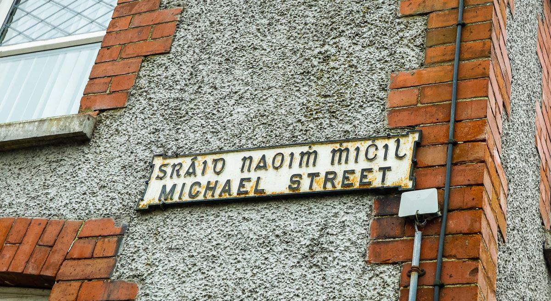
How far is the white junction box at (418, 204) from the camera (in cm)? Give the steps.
Opposite edges: (399, 204), (438, 200)
True span: about 15.5 cm
Span in pixels = sqrt((438 - 399)^2 + (204 - 200)^2) = 39 px
Focal length: about 650 px
Distance = focal length * true span / span in pixels = 650 * 15.5 / 39 = 258.3 cm
